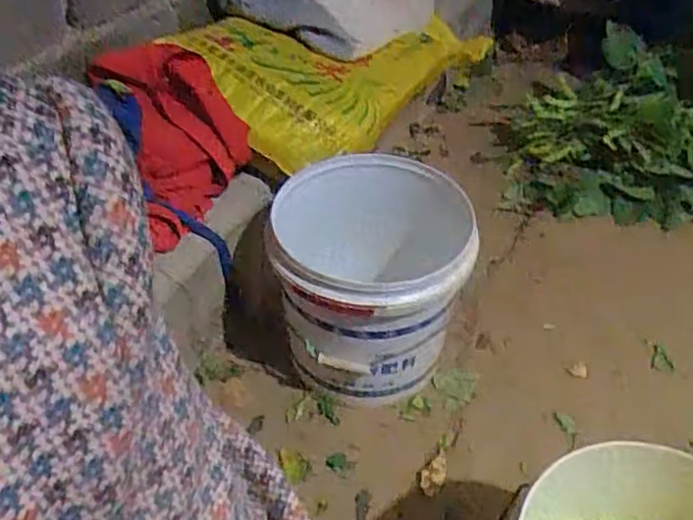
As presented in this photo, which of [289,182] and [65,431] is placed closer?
[65,431]

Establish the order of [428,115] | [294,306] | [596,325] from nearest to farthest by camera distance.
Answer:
[294,306] → [596,325] → [428,115]

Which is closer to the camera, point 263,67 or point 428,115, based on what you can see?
point 263,67

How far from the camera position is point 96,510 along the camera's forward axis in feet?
0.615

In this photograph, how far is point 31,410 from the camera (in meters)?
0.169

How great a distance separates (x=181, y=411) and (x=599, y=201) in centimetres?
109.8

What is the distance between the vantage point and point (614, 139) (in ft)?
3.984

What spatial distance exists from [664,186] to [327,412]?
74.5cm

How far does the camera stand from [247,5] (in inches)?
40.46

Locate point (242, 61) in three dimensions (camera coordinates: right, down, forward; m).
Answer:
(-0.144, -0.277, 0.928)

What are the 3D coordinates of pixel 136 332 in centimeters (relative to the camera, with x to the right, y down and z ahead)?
(-5.9, 2.0, 18.8)

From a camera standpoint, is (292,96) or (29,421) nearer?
(29,421)

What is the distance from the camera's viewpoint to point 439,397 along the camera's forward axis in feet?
3.043

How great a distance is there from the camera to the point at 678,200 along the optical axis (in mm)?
1193

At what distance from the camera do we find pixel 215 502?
25.5cm

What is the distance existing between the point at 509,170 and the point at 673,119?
0.298m

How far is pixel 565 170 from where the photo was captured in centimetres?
125.4

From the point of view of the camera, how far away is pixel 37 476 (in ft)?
0.565

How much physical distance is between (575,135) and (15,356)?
4.001 ft

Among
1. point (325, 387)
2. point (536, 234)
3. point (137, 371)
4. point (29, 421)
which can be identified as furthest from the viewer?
point (536, 234)

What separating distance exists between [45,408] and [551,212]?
1.127m

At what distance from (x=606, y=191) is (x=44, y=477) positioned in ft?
4.003

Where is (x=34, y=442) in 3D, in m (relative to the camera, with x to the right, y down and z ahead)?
(-0.080, 0.047, 0.170)
